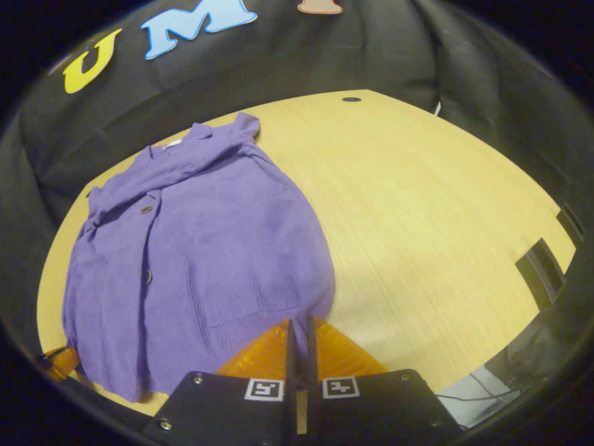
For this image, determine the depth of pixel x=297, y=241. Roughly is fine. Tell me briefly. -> Looks like 0.17m.
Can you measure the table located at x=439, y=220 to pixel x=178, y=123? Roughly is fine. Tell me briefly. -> Best guess: 0.71m.
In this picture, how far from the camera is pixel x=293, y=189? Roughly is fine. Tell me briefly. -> Maybe 0.22m.
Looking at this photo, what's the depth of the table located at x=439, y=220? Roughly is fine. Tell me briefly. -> Around 0.17m.
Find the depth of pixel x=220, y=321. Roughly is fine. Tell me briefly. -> Maybe 0.14m.
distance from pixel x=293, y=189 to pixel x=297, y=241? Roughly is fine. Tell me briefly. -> approx 0.07m
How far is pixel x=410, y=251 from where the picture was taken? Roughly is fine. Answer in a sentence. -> The depth is 0.15m.
